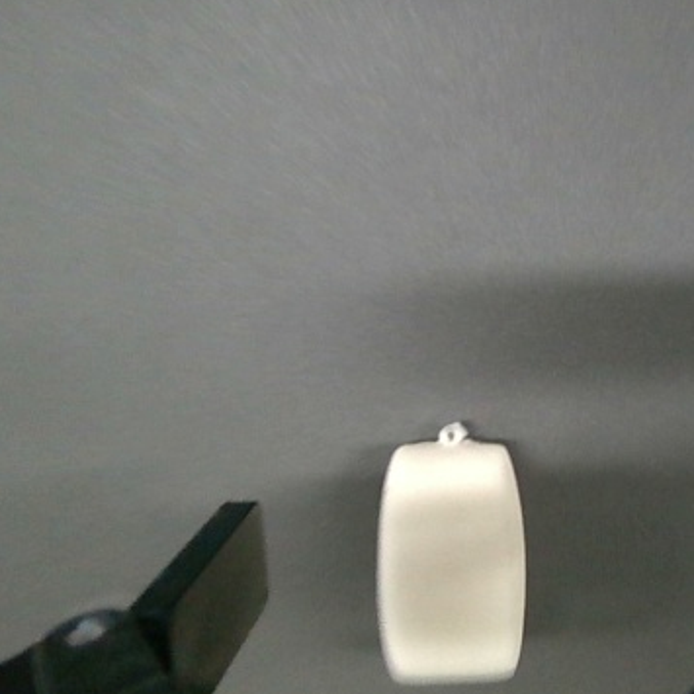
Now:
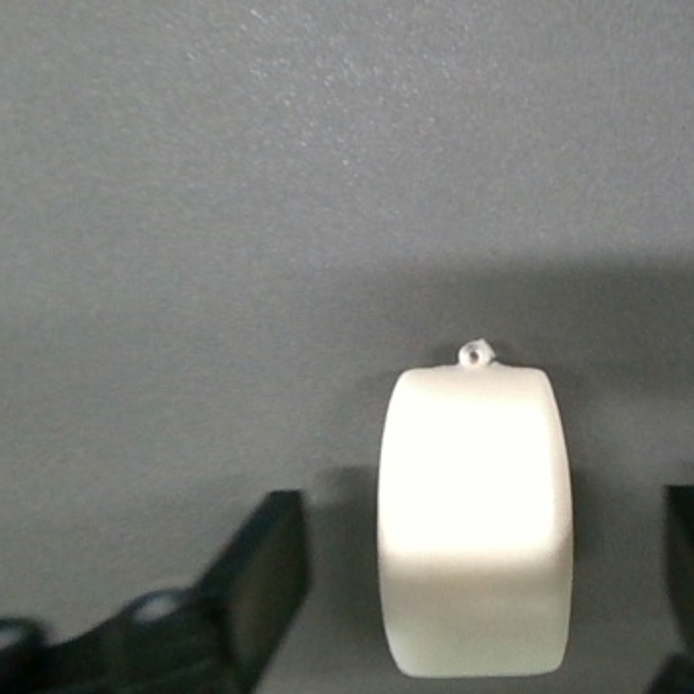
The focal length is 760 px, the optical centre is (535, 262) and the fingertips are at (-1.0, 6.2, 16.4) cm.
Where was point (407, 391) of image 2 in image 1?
[399, 464]
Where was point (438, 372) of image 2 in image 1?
[423, 448]
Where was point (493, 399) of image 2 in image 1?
[466, 468]
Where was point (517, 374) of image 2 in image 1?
[484, 450]
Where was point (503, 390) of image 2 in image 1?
[473, 462]
